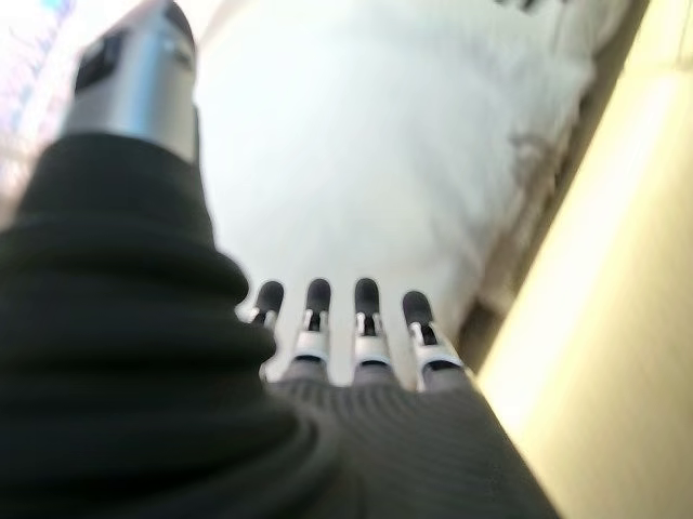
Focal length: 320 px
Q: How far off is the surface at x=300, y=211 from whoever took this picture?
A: Around 17.9 in.
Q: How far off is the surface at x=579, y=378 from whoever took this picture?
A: Around 20.8 in.
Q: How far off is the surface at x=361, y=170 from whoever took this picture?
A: Around 16.6 in.
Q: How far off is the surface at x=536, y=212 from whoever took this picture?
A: Around 18.3 in.
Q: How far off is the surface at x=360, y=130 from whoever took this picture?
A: Around 16.9 in.
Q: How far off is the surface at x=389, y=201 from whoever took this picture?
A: Around 16.1 in.
